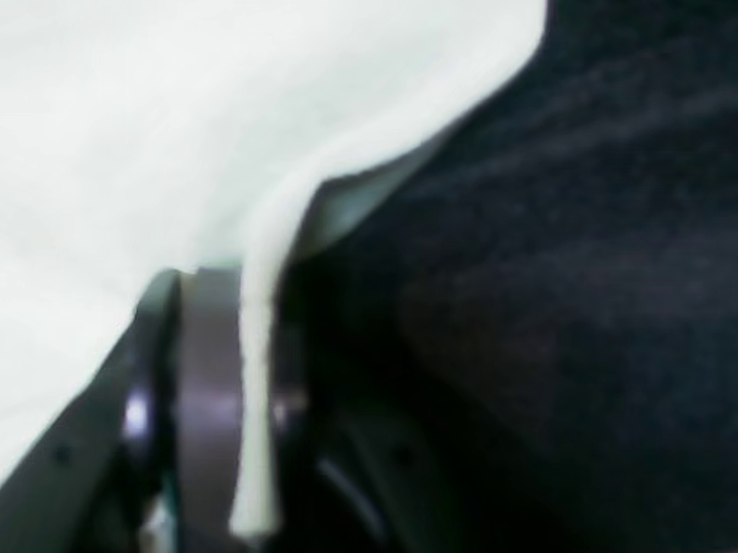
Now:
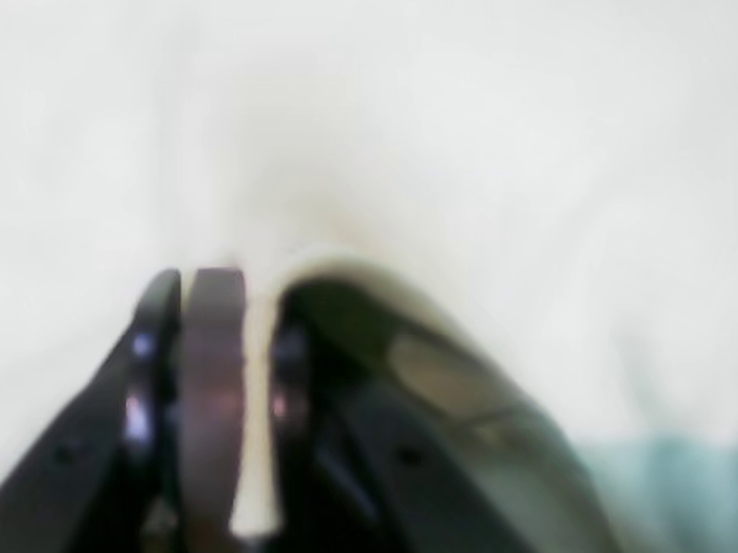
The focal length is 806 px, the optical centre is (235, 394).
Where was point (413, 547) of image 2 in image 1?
on the gripper
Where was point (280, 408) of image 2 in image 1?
moved
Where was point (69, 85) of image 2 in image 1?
out of view
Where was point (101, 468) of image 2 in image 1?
on the gripper
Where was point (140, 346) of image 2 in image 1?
on the gripper
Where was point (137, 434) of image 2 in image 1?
on the gripper
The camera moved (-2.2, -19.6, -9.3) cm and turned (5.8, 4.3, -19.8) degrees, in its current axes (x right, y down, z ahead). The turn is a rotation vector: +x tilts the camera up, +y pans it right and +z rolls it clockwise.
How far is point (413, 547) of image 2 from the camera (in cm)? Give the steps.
Match in image 1: it moves with the camera, so can't triangulate
Estimated depth ~ 7.2 cm
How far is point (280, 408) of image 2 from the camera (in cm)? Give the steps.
Match in image 1: it moved, so can't triangulate
Estimated depth ~ 9.5 cm
